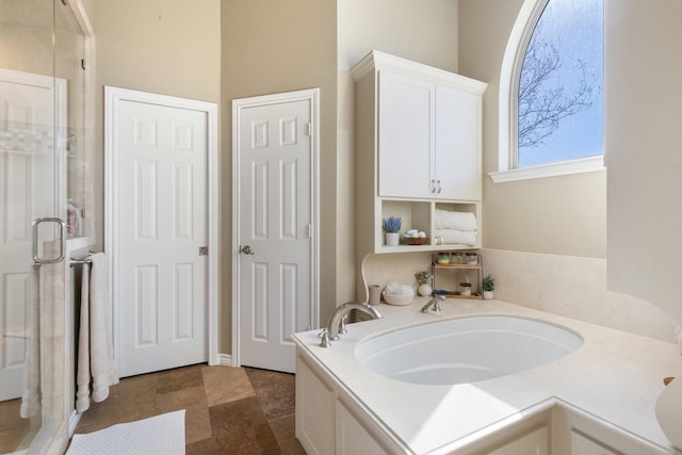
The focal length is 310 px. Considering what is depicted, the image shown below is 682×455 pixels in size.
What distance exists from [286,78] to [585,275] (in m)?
2.42

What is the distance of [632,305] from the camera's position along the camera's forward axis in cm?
165

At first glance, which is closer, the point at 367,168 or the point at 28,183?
the point at 28,183

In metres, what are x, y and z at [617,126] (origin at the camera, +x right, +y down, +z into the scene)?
(0.72, -0.26, 0.81)

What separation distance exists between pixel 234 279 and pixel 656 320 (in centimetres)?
261

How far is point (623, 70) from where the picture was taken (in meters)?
0.80

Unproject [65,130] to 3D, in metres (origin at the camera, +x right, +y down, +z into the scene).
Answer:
(-1.63, -0.57, 1.83)

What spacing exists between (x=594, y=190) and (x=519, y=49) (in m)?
1.21

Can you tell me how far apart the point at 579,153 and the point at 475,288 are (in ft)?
3.80

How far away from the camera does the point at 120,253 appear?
2295 millimetres

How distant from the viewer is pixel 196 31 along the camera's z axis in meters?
2.50

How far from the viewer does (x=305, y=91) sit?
232cm

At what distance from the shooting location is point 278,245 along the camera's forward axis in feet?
7.92

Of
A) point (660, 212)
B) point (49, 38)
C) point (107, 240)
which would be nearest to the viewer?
point (660, 212)

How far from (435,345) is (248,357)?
1.49 metres

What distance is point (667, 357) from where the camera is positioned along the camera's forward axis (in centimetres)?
136

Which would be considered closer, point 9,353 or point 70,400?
point 9,353

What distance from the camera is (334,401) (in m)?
1.22

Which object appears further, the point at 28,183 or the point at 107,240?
the point at 107,240

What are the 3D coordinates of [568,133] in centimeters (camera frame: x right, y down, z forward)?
(148, -61, 202)

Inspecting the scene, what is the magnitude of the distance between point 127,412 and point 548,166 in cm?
305

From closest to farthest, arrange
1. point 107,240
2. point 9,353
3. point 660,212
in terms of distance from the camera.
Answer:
1. point 660,212
2. point 9,353
3. point 107,240

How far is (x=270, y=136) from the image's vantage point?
2.43 m
